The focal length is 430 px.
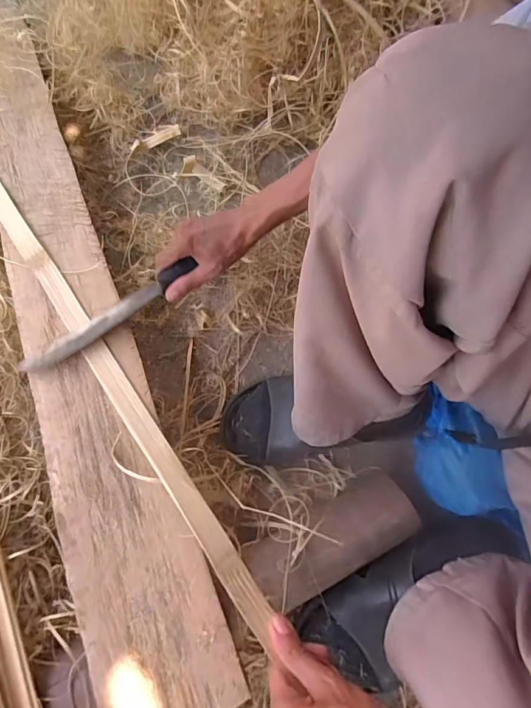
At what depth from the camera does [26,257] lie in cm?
51.4

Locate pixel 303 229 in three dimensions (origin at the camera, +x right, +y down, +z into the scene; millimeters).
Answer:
(58, -203, 659)

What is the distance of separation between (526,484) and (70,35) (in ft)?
2.90

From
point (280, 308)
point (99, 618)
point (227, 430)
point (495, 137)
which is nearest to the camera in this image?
point (495, 137)

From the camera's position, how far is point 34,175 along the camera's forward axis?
54.9 centimetres

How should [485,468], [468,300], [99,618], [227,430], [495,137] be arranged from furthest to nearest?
1. [227,430]
2. [485,468]
3. [99,618]
4. [468,300]
5. [495,137]

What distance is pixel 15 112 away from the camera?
571mm

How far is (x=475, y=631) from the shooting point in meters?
0.37

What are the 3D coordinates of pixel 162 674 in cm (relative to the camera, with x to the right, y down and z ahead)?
(-9.4, 27.1, 41.9)

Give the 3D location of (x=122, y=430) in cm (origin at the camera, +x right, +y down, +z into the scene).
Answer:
(-15.9, 7.8, 47.1)

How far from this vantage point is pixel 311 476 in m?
0.58

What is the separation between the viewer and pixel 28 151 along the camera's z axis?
1.833 feet

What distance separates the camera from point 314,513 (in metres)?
0.53

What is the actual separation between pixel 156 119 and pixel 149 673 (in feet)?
2.50

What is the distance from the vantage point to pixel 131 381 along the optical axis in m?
0.49

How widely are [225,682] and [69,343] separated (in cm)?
35.4

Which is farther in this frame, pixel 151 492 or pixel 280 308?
pixel 280 308

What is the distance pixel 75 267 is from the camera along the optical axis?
52.0 centimetres

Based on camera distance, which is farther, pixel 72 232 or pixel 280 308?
pixel 280 308

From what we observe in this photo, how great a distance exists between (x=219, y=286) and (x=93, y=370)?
0.23 metres

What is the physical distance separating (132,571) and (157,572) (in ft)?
0.08

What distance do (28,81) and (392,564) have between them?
85.2 centimetres
